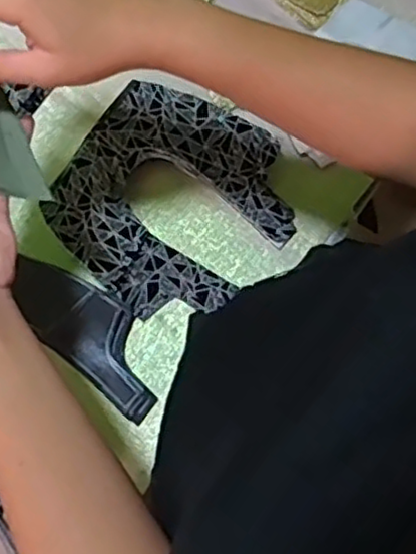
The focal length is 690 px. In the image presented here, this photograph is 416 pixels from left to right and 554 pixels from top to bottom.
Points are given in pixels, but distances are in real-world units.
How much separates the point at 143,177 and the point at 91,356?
6.45 inches

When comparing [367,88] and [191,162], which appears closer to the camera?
[367,88]

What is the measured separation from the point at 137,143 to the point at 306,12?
0.704 feet

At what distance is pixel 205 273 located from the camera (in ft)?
1.977

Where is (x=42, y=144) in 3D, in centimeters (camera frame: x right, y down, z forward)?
(-15.5, -12.4, 63.0)

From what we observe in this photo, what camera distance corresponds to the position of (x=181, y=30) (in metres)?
0.356

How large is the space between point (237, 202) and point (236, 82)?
0.785 feet

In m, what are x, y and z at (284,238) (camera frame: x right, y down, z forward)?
(0.067, -0.035, 0.616)

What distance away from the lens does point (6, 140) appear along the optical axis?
39.9 cm

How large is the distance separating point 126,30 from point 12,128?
10.2cm

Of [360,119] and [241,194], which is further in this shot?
[241,194]

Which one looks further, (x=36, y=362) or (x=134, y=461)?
(x=134, y=461)

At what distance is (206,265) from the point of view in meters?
0.619

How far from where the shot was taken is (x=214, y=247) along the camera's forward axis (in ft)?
2.039

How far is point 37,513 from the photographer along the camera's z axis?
14.23 inches

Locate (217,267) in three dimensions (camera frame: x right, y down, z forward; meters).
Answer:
(0.008, -0.010, 0.619)

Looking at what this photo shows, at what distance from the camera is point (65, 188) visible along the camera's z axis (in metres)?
0.601

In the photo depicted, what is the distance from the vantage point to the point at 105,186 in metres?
0.602

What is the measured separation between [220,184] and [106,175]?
0.101 metres

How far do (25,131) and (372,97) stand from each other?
204mm

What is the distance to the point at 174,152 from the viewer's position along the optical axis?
2.012 feet
